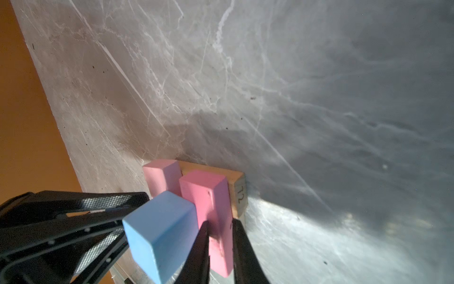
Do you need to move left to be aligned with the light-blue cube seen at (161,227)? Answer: Yes.
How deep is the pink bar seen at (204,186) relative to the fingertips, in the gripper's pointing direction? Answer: 0.006 m.
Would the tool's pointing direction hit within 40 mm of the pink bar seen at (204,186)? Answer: Yes.
